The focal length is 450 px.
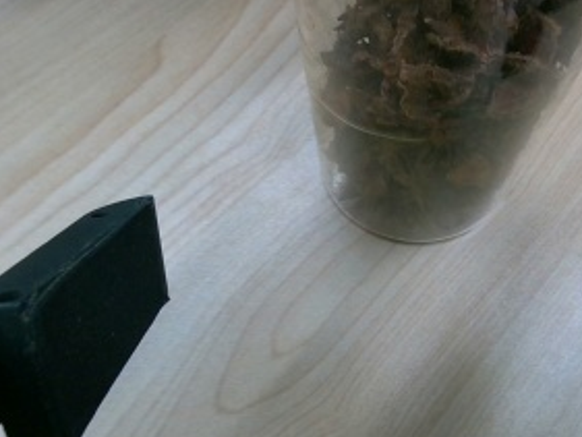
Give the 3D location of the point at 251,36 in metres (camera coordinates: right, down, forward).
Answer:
(-0.016, -0.076, 0.188)

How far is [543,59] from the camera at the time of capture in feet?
0.25

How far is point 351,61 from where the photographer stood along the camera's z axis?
3.43 inches

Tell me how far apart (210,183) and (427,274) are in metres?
0.08

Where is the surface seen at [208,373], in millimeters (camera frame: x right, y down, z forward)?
(-24, 46, 135)

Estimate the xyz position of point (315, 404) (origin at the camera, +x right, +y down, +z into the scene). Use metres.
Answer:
(0.007, 0.053, 0.127)

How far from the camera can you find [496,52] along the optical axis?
7.5 centimetres

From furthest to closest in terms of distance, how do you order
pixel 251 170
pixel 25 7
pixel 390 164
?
1. pixel 25 7
2. pixel 251 170
3. pixel 390 164

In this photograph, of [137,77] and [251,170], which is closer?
[251,170]

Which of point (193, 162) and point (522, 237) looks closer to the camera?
point (522, 237)

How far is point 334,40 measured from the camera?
3.39 inches

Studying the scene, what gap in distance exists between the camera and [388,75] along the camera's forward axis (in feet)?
0.28

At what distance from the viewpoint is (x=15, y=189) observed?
171mm

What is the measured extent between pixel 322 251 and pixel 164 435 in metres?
0.07

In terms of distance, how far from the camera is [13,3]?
215 mm

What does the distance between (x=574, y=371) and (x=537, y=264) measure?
3.2 cm

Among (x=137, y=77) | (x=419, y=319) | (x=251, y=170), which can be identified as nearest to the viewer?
(x=419, y=319)

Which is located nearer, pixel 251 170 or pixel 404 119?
pixel 404 119

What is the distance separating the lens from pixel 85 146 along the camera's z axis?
0.17m

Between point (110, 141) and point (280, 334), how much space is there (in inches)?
3.85

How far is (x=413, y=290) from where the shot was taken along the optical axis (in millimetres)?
136

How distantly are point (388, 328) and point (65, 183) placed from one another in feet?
0.41

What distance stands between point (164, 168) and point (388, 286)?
90mm
